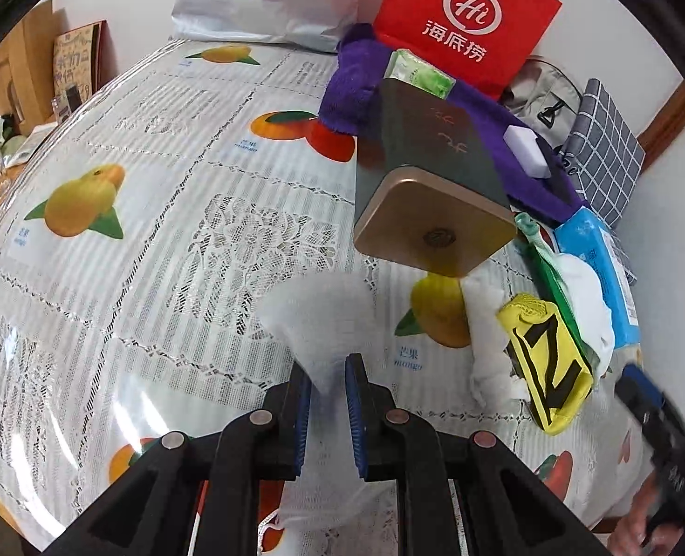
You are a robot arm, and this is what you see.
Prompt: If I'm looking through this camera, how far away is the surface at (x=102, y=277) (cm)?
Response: 10.9 cm

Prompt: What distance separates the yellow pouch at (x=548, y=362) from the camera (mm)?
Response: 155 mm

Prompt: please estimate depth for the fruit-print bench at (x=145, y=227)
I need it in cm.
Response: 12.9 cm

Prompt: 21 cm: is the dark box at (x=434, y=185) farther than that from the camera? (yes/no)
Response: no

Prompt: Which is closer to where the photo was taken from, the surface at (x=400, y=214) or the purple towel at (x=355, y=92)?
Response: the surface at (x=400, y=214)

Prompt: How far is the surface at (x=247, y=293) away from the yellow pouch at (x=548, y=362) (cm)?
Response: 19.8 cm

